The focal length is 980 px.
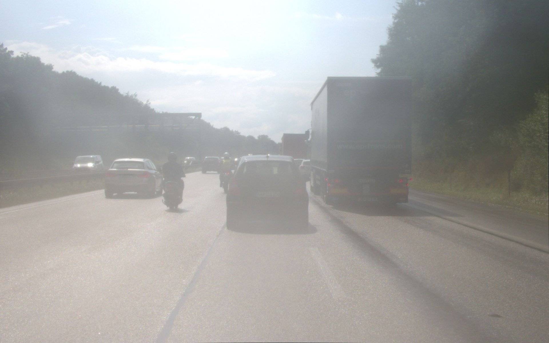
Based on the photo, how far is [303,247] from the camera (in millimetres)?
16425

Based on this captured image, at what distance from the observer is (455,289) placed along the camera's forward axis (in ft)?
37.3

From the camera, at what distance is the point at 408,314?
9.40 m

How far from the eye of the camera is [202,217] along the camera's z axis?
81.3 ft

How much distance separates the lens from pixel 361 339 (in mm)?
8272

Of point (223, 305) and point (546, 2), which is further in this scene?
point (546, 2)

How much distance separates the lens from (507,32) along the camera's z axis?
49898mm

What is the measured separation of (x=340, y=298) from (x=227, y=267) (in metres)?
3.20

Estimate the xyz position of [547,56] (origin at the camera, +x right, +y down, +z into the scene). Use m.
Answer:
(13.53, -5.45, 48.28)

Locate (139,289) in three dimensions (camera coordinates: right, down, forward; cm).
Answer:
(-151, 138, 1115)

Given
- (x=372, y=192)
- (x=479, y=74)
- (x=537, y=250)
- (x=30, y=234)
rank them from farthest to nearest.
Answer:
(x=479, y=74)
(x=372, y=192)
(x=30, y=234)
(x=537, y=250)

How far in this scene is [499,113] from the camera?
64.6 meters

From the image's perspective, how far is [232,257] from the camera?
14747mm

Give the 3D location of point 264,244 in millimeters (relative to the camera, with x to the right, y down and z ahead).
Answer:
(-149, 1318, 16996)

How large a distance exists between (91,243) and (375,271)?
19.7 feet

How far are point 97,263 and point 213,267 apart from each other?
1.79m

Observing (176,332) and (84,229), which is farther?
(84,229)

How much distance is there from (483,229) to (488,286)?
922cm

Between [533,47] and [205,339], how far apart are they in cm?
4616

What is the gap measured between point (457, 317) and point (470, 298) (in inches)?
65.4

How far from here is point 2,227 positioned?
20022 millimetres

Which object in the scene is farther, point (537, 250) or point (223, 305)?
point (537, 250)

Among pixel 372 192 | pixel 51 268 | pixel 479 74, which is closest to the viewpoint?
pixel 51 268
